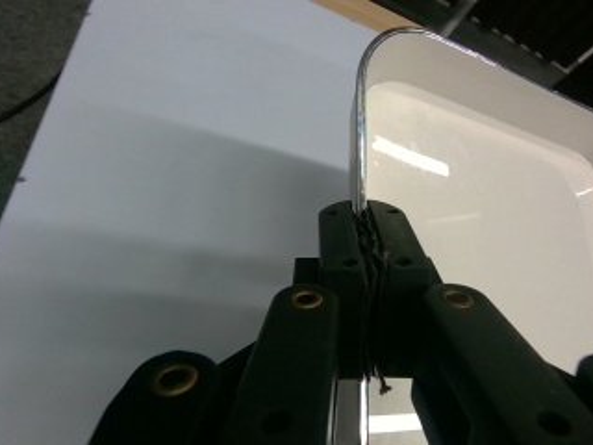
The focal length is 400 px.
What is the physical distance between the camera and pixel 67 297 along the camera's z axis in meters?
0.17

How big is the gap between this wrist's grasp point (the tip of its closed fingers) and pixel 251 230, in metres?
0.11

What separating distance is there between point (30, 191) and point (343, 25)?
0.980 ft

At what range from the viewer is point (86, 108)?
21.6cm

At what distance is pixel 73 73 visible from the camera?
223 millimetres

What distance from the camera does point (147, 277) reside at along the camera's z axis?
0.607 feet

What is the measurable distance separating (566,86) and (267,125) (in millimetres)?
1643

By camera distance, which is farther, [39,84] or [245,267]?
[39,84]

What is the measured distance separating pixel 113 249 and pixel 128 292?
21 millimetres

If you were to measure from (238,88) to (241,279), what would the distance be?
0.14m

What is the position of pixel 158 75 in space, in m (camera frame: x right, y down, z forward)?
(-0.083, -0.089, 0.247)

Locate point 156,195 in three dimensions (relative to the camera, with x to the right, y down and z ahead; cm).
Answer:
(-7.0, -1.4, 20.7)

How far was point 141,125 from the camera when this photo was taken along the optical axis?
0.23 m

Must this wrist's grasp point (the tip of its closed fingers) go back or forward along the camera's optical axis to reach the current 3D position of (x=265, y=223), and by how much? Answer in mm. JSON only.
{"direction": "forward", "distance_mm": 113}

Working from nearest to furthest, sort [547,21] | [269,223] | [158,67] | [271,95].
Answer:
[269,223]
[158,67]
[271,95]
[547,21]

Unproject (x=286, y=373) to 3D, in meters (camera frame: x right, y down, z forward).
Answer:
(-0.001, 0.021, 0.056)

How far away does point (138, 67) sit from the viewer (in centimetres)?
24.3

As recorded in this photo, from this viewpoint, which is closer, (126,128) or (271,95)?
(126,128)

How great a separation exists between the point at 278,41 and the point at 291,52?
0.043ft

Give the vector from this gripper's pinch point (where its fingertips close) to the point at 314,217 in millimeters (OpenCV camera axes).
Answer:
(-6, -10, 129)

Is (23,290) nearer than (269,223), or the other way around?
(23,290)

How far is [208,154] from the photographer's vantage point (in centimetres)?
23.3

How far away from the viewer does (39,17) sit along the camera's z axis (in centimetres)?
100.4

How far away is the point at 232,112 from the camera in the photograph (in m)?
0.26

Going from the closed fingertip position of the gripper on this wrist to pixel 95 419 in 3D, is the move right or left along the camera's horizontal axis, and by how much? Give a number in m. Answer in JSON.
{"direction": "left", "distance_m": 0.090}

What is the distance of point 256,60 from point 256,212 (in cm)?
12.9

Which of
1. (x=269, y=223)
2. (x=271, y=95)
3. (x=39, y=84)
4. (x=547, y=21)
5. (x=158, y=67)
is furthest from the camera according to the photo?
(x=547, y=21)
